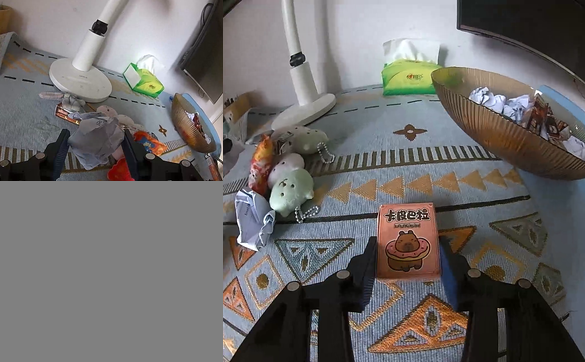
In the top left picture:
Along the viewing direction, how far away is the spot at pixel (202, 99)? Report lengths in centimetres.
94.2 centimetres

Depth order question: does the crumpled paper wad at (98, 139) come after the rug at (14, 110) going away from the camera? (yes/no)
no

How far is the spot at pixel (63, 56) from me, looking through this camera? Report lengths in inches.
13.5 inches

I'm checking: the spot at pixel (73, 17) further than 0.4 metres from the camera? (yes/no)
no

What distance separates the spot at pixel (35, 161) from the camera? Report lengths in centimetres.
6.0 centimetres

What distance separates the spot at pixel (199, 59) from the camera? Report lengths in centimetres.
41.4 centimetres

